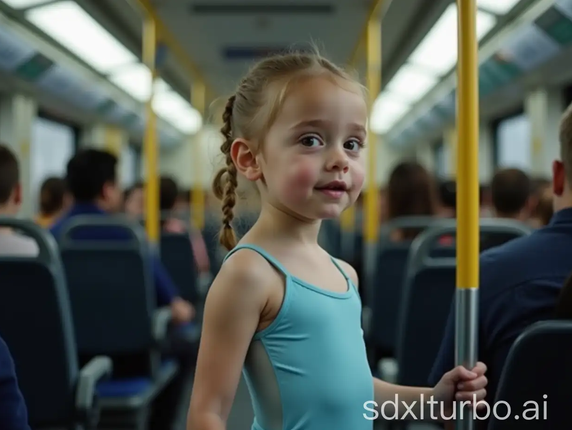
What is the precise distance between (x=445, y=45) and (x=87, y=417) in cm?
497

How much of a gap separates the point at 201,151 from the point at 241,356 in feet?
29.0

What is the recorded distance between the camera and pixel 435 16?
5.15m

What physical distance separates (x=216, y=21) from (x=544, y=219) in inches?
137

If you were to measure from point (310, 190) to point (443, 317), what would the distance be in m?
1.39

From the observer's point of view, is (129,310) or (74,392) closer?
(74,392)

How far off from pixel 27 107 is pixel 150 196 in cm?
318

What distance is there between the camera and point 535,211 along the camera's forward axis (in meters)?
3.75

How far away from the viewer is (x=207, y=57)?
6.73 meters

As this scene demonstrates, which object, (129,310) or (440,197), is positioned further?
(440,197)

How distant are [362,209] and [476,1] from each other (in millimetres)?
6469

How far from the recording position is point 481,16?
17.1ft

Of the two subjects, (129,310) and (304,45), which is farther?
(129,310)

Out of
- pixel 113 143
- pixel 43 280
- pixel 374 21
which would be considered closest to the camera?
pixel 43 280

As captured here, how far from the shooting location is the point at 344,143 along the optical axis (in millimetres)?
1044

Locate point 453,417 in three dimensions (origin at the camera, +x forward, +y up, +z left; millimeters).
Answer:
(1106, -316, -261)

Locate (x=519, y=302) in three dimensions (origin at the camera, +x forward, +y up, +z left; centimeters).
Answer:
(135, -17, -44)

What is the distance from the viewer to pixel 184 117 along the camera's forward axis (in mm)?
11960

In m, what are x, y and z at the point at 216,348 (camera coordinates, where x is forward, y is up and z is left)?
(1.00, -0.19, 0.10)

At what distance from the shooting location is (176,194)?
512 centimetres

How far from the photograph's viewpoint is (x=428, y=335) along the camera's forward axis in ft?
7.50

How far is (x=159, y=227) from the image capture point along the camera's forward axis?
15.4ft

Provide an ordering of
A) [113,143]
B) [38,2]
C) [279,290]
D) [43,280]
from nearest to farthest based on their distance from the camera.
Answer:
[279,290] < [43,280] < [38,2] < [113,143]
